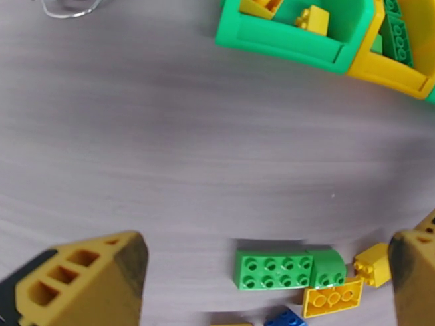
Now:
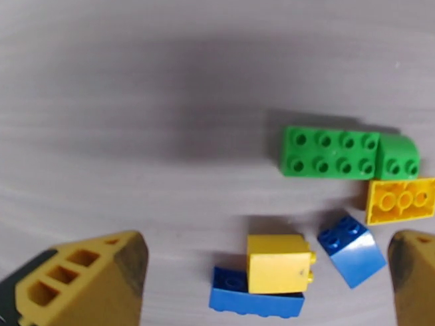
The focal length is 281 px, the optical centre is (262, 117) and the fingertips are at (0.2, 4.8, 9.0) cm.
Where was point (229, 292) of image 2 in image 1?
out of view
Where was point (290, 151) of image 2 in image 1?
[244, 274]
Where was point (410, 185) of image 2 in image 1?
[338, 288]
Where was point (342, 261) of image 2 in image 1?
out of view
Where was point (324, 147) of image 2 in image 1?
[270, 270]
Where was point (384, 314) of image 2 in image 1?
out of view
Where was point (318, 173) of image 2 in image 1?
[265, 288]
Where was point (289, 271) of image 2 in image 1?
out of view
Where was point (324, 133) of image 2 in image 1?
[271, 261]
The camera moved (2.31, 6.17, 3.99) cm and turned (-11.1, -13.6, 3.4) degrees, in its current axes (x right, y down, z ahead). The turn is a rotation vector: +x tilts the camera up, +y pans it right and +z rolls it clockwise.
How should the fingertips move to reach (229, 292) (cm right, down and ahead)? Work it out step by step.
Match in image 1: out of view, so can't triangulate
Depth ≈ 15.3 cm
Right of the camera ≈ -2.1 cm
Down from the camera ≈ 11.4 cm
Offset = (right, down, depth) - fingertips = (-2.1, 11.4, 15.3) - (0.2, 4.8, 9.0) = (-2.3, 6.6, 6.3) cm
Between the fingers? no
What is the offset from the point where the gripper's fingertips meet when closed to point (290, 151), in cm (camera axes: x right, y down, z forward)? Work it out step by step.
Match in image 1: (244, 274)
Lens distortion: too large to triangulate
Depth ≈ 16.9 cm
Right of the camera = (x - centre x) * depth / focal length = (290 - 262) * 16.9 / 281 = 1.7 cm
Down from the camera = (y - centre y) * depth / focal length = (151 - 117) * 16.9 / 281 = 2.0 cm
Offset = (right, down, depth) - fingertips = (1.7, 2.0, 16.9) - (0.2, 4.8, 9.0) = (1.5, -2.8, 7.9) cm
Between the fingers? no
